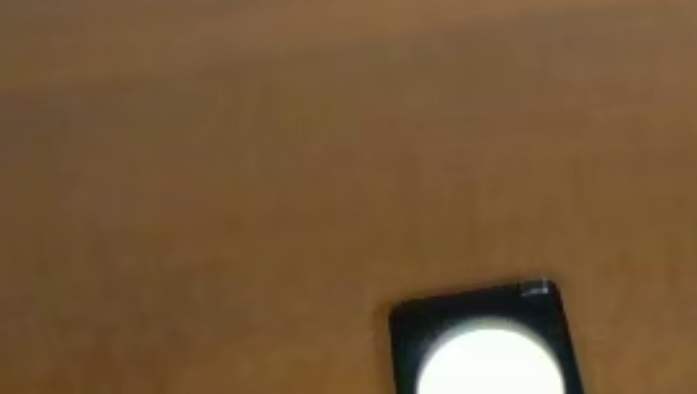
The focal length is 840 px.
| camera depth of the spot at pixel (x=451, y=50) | 44.7 centimeters. |
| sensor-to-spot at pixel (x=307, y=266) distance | 38.0 centimeters. |
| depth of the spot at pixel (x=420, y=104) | 42.7 centimeters. |
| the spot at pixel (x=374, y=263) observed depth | 37.3 centimeters. |
